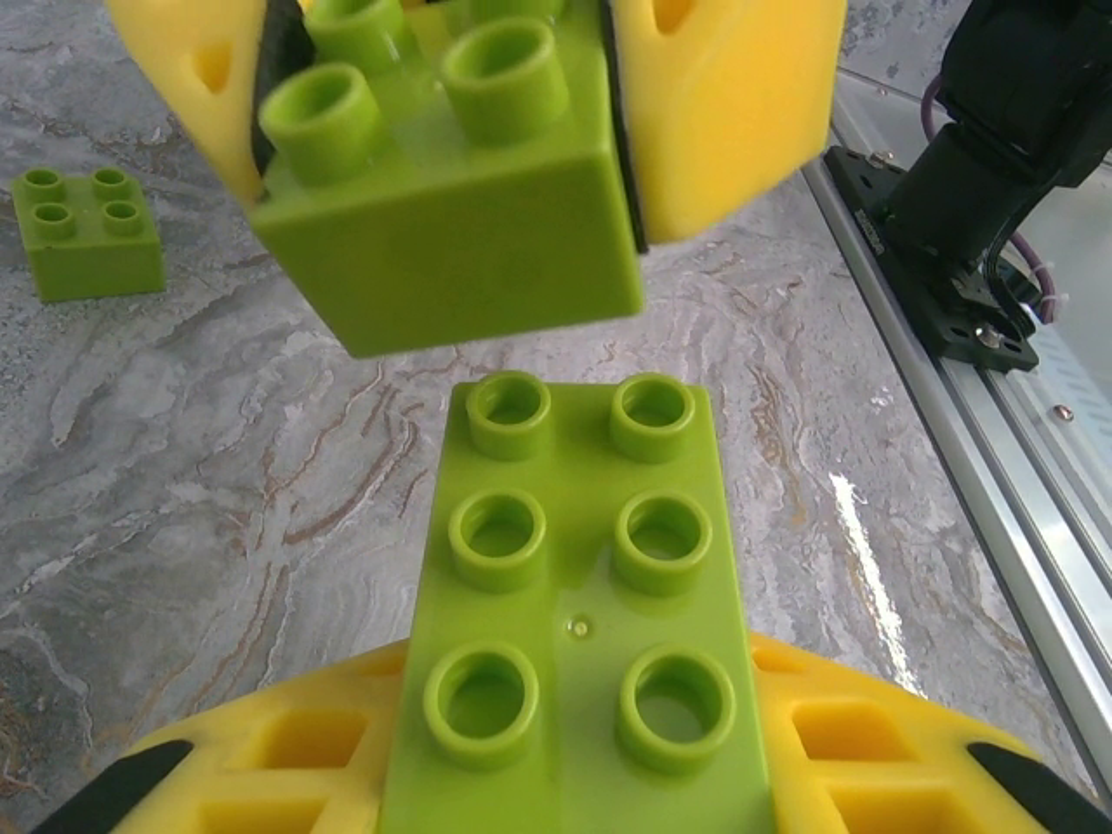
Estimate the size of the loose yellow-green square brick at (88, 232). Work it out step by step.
Real size ≈ 3.6 cm
Edges: (83, 176), (95, 297)
Size in pixels = √((95 - 83)² + (297 - 176)²) = 122 px
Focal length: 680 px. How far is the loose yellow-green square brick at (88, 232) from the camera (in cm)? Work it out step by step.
Depth = focal length · real size / size in pixels = 680 · 3.6 / 122 = 20.1 cm
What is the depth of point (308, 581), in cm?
16.5
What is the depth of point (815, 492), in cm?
24.6
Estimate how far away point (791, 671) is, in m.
0.077
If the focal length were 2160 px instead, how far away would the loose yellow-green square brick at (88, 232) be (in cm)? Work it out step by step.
Depth = focal length · real size / size in pixels = 2160 · 3.6 / 122 = 63.7 cm
